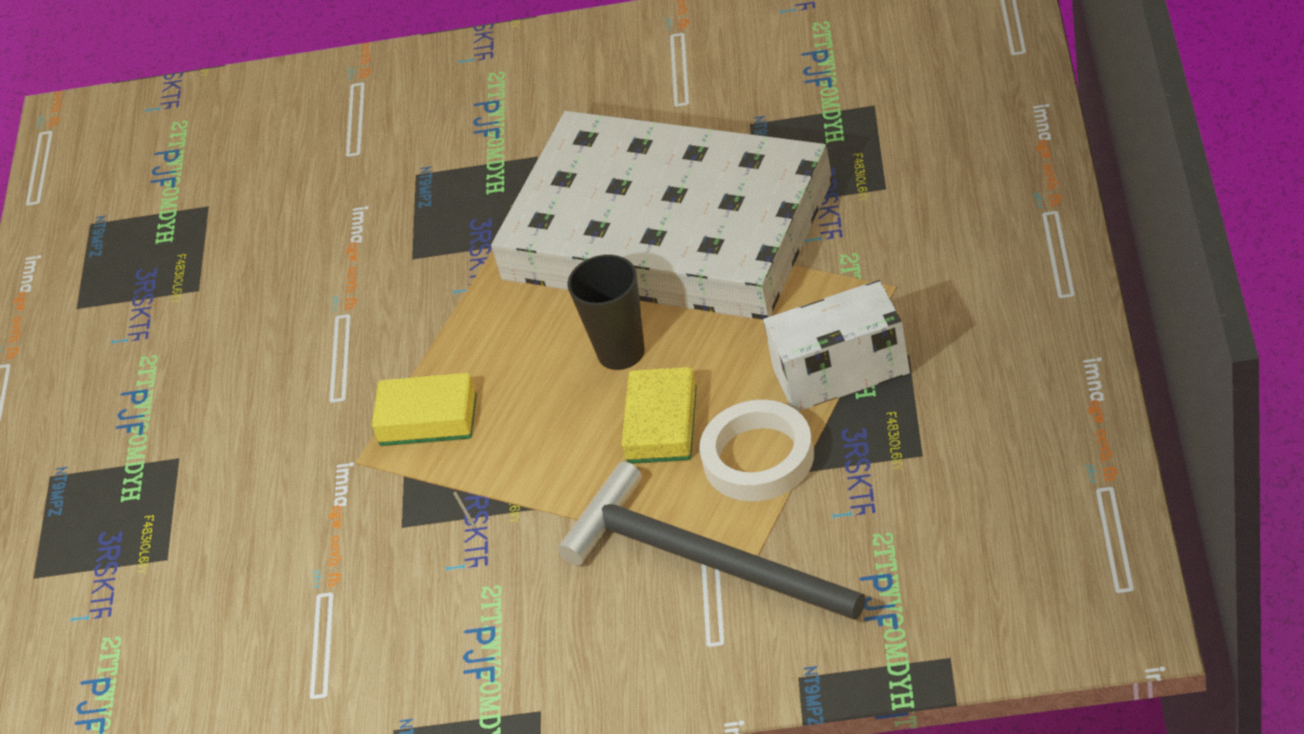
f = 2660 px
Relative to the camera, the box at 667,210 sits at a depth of 8.9ft.
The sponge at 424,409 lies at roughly 8.6ft from the camera.
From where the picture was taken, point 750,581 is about 8.0ft away.
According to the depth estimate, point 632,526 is 8.1ft from the camera.
